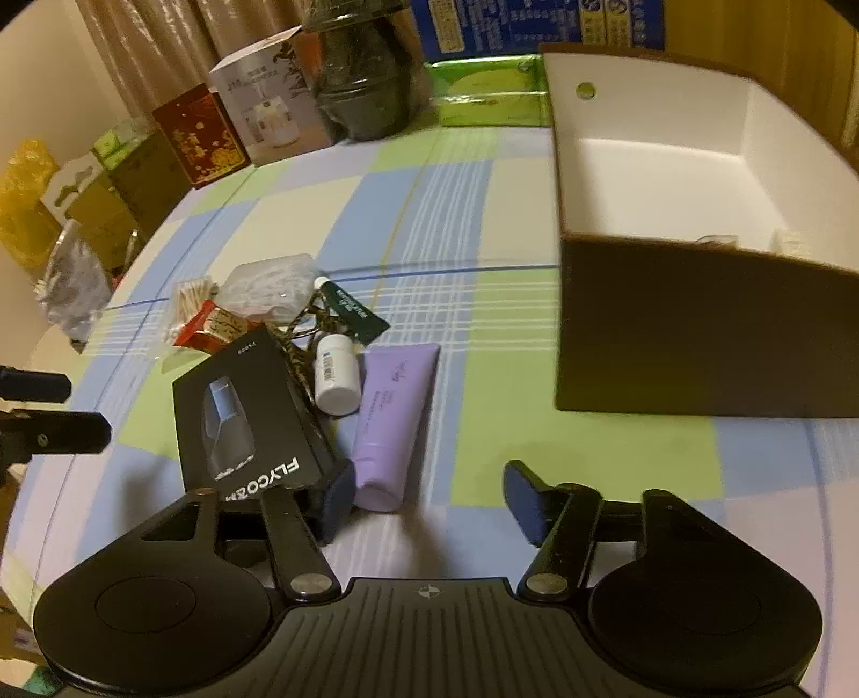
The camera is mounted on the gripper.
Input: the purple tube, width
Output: around 3.2 centimetres
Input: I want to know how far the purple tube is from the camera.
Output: around 23.4 centimetres
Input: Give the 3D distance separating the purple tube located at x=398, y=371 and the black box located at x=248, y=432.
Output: around 9.2 centimetres
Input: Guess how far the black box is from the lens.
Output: around 19.2 centimetres
